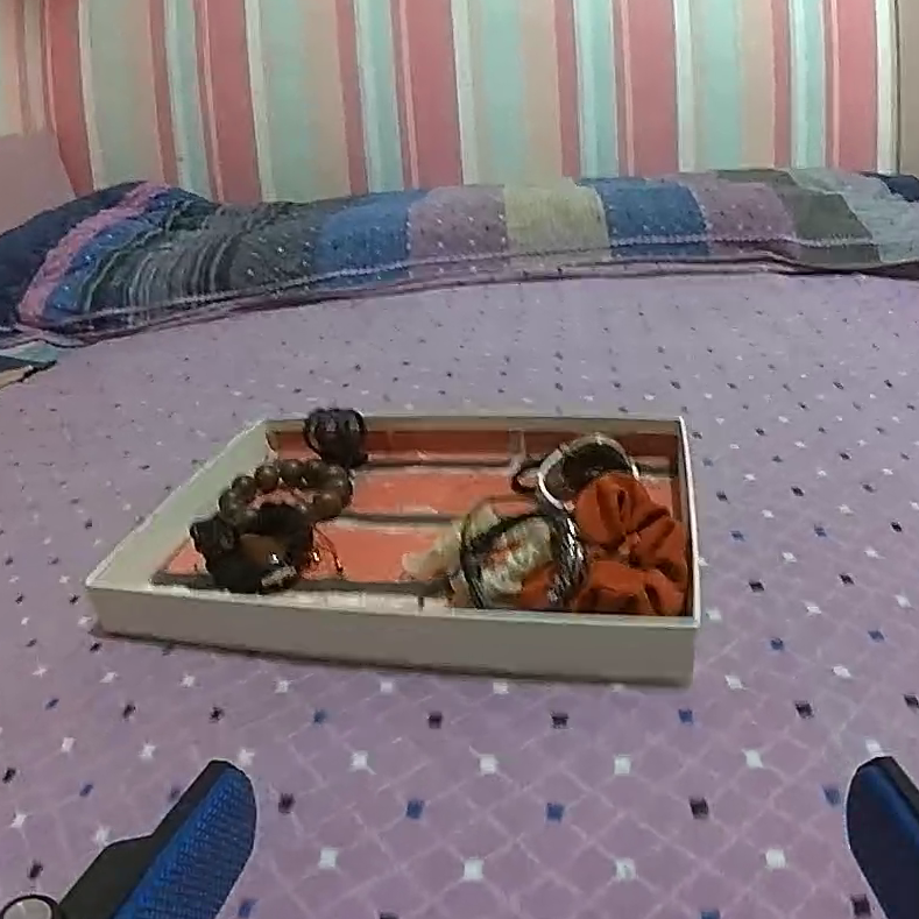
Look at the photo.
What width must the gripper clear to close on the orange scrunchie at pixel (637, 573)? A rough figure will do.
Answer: 53 mm
